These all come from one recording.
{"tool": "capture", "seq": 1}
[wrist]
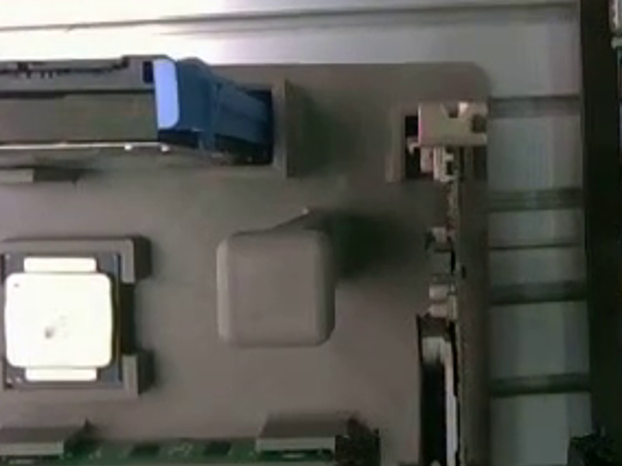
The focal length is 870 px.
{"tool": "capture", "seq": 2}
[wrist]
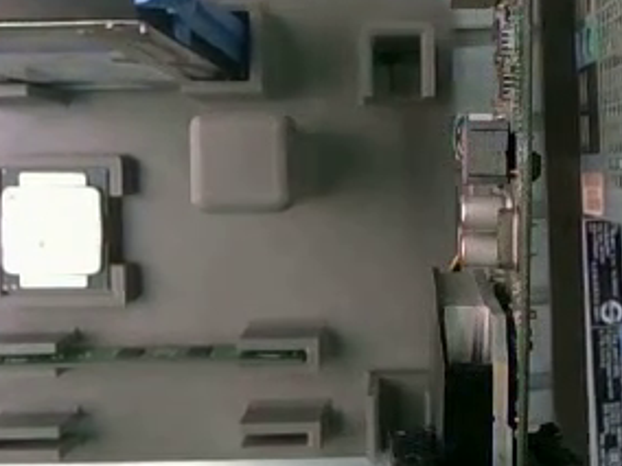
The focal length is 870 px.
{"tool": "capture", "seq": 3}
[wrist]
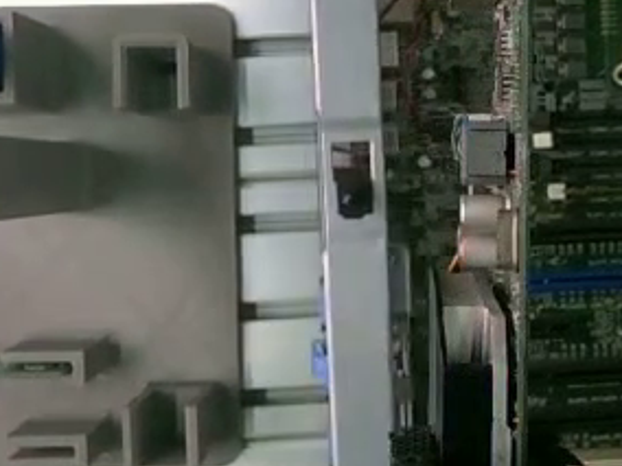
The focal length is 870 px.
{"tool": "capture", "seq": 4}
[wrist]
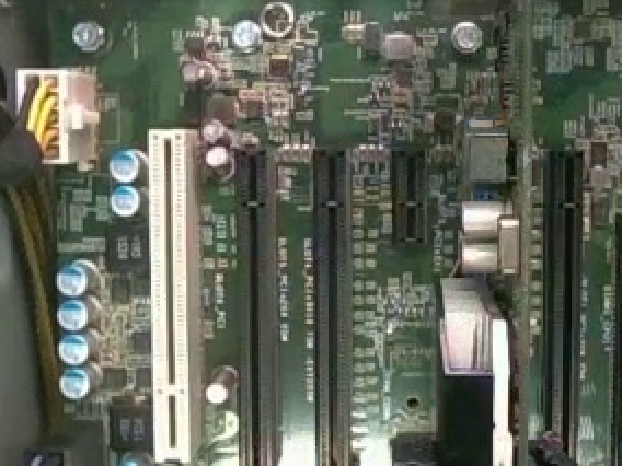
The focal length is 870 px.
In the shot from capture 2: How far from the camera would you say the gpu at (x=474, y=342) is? 140 millimeters
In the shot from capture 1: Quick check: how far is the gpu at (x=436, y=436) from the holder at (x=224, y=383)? 116 millimeters
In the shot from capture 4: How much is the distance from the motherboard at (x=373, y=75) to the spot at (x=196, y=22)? 49 millimeters
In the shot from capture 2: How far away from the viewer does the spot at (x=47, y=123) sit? 401 millimeters
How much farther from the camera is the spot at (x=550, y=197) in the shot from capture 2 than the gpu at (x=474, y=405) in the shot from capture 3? 230 millimeters
